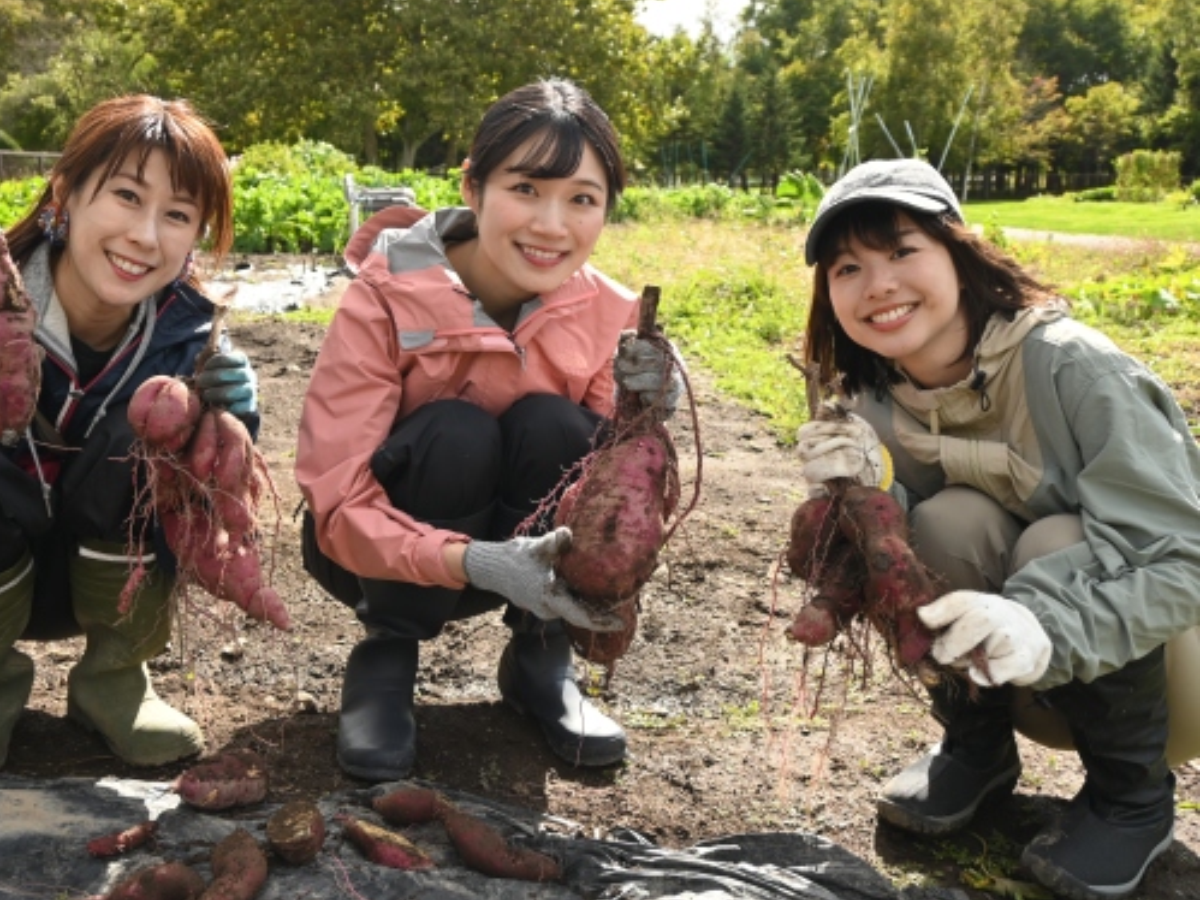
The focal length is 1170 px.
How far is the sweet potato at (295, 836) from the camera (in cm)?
156.9
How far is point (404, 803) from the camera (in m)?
1.72
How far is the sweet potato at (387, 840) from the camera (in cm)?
159.6
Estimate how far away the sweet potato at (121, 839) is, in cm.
159.1
